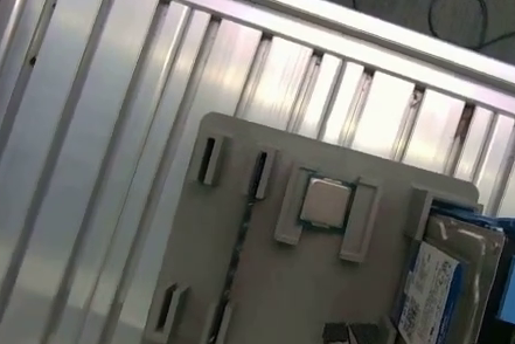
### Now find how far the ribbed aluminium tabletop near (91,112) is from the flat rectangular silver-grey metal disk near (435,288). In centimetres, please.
about 26.8 centimetres

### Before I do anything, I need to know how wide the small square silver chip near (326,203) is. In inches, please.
about 1.2 inches

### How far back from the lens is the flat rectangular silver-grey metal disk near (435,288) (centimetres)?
about 25.0 centimetres

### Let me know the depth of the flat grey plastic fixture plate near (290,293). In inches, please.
about 13.0 inches

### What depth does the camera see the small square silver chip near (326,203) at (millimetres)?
about 324 millimetres

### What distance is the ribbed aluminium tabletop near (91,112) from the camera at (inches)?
about 13.4 inches

